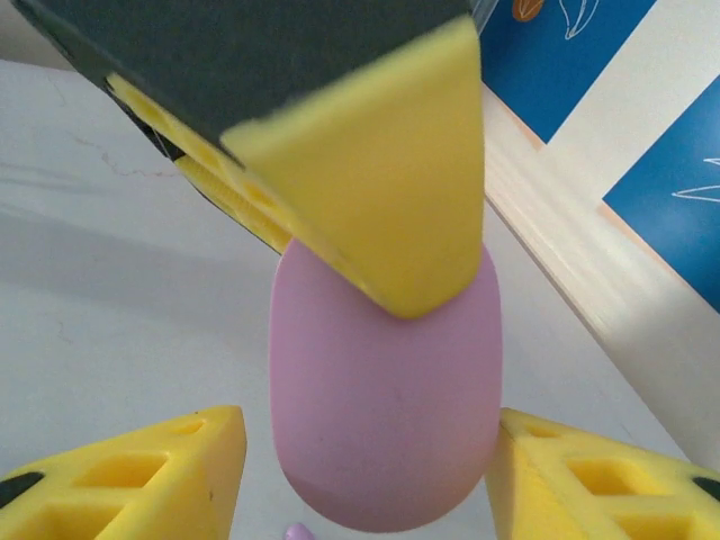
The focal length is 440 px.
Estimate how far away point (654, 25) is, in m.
0.537
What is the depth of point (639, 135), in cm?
55.3
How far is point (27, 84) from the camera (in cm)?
50.9
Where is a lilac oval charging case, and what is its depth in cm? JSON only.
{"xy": [386, 402], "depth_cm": 7.4}
